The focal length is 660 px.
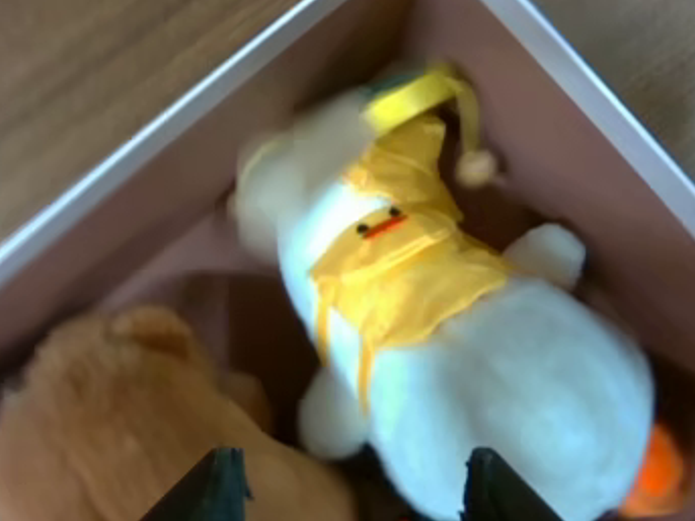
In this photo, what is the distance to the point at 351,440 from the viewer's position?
0.629 ft

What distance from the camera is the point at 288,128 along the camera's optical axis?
194mm

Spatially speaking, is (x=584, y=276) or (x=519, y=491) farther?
(x=584, y=276)

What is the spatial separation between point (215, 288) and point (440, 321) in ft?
0.293

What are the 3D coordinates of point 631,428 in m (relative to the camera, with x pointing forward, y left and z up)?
(0.165, -0.072, -0.042)

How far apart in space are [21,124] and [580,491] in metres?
0.210

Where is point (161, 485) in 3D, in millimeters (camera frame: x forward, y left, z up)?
(149, 42, -50)

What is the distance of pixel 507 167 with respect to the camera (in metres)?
0.213

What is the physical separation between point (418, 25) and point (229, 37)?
7.7 centimetres

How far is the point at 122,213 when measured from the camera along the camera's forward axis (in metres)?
0.166

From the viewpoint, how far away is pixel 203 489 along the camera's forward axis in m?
0.078

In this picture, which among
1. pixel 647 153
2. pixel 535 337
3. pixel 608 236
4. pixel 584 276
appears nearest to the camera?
pixel 647 153

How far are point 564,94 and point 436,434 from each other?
8.6 centimetres

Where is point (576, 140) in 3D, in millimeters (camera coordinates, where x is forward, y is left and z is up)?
(157, -55, 29)

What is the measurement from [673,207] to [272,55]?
9.4 cm

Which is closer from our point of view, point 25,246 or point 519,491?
point 519,491

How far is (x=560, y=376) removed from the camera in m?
0.160

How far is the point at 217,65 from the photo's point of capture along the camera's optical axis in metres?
0.229

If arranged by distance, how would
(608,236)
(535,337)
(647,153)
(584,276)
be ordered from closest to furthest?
1. (647,153)
2. (535,337)
3. (608,236)
4. (584,276)

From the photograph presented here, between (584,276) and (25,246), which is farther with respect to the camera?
(584,276)

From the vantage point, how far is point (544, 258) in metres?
0.202

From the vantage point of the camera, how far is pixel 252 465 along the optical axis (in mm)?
157

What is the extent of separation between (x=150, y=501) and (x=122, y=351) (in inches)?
1.44
